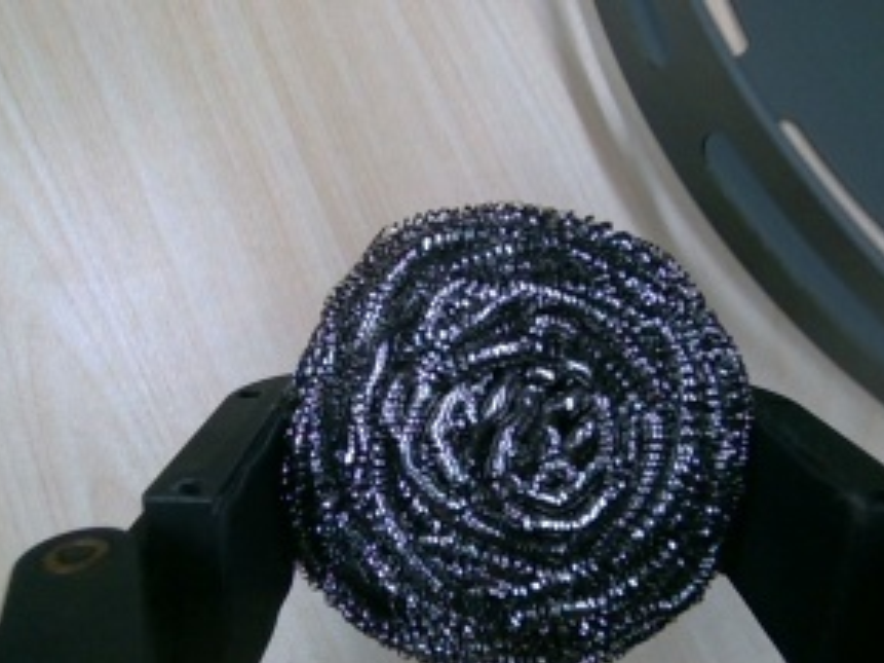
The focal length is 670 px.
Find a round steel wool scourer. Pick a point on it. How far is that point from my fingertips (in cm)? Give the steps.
Where the fingertips would meet: at (488, 421), depth ≈ 11.2 cm
Round steel wool scourer: at (522, 427), depth ≈ 6.5 cm
Forward = object depth - fingertip depth = 6.5 - 11.2 = -4.7 cm
Right of the fingertips ≈ -0.1 cm
Down from the fingertips ≈ -0.3 cm
Distance = √(forward² + right² + down²) = √((-4.7)² + (-0.1)² + (-0.3)²) = 4.7 cm
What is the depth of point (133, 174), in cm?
17.2
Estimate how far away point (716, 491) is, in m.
0.068
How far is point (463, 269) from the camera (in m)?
0.069
